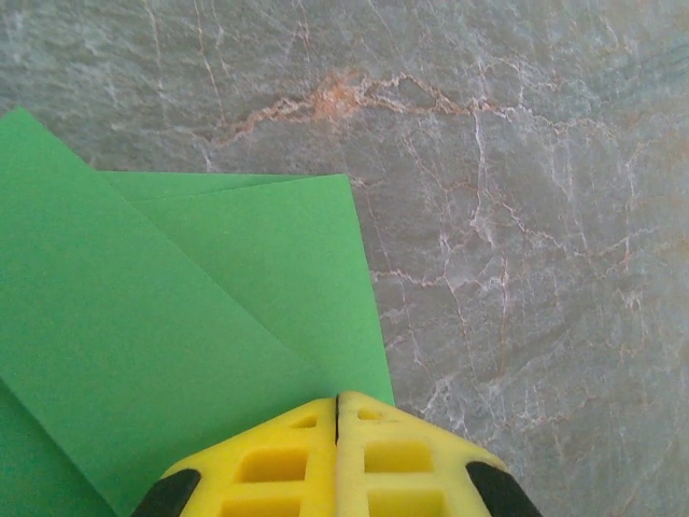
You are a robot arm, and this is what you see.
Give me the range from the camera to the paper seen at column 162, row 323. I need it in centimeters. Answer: 7.2 cm
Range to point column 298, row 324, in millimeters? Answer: 89 mm
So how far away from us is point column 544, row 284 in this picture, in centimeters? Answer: 16.5 cm
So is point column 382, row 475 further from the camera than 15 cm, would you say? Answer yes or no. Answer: no
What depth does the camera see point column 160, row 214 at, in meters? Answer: 0.076 m
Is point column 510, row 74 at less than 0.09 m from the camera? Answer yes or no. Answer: no
